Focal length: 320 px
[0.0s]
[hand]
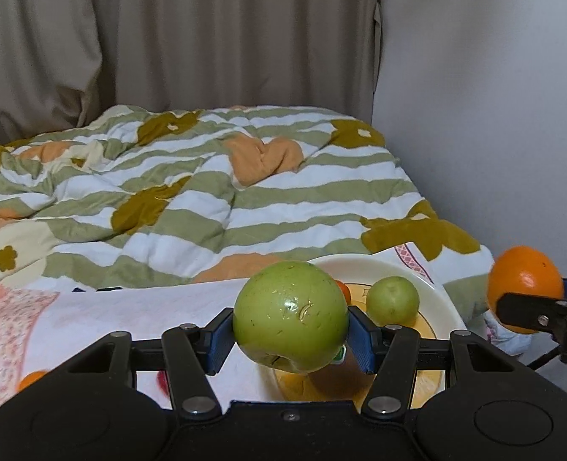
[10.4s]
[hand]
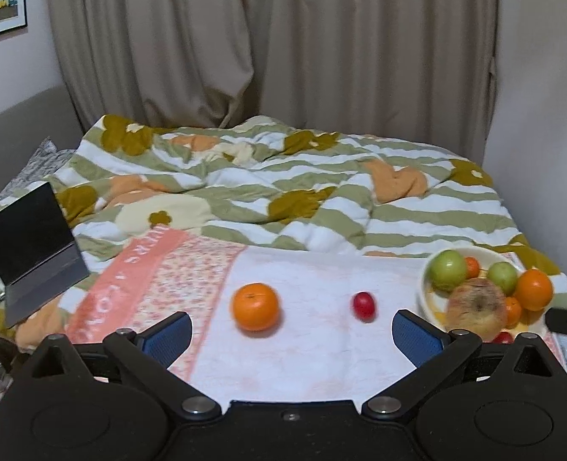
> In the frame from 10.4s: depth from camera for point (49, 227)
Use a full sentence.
Judging by eye, point (49, 227) is 76.4 centimeters from the camera.
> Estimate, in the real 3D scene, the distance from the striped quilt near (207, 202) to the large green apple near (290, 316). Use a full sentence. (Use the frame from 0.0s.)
The segment joining the striped quilt near (207, 202) and the large green apple near (290, 316) has a length of 58.6 centimeters.
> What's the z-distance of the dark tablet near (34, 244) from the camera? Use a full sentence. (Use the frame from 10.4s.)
The camera is separated from the dark tablet near (34, 244) by 73.6 centimeters.
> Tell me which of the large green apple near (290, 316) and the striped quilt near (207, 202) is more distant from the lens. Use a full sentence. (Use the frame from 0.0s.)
In terms of distance to the camera, between the large green apple near (290, 316) and the striped quilt near (207, 202) the larger belongs to the striped quilt.
